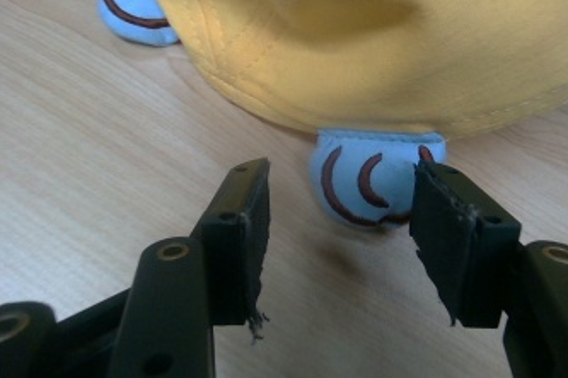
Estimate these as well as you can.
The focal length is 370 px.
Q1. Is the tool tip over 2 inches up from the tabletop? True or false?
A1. false

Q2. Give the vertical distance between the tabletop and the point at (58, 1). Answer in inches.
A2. 0.0 inches

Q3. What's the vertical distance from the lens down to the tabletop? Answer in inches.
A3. 5.1 inches

